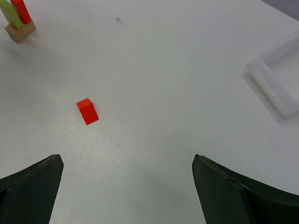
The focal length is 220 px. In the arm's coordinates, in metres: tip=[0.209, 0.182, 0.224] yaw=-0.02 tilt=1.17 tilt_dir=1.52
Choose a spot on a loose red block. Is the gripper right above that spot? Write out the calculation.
Loose red block: pixel (86, 111)
Where the gripper would land: (119, 184)
Offset right in the picture ≈ -0.058 m
Offset up in the picture ≈ 0.122 m
Picture right, in the arm's axes = (cos(yaw), sin(yaw)) = (cos(-0.02), sin(-0.02)) = (1.000, -0.020)
Picture up, in the arm's axes = (-sin(yaw), cos(yaw)) = (0.020, 1.000)
Move = offset right × picture right + offset up × picture up = -0.058 × (1.000, -0.020) + 0.122 × (0.020, 1.000) = (-0.056, 0.123) m
New position = tip + move = (0.209, 0.182) + (-0.056, 0.123) = (0.153, 0.305) m
Distance to move = √((-0.056)² + 0.123²) = 0.135 m
Lined up (within 0.02 m)? 0.135 ≥ 0.02, so no
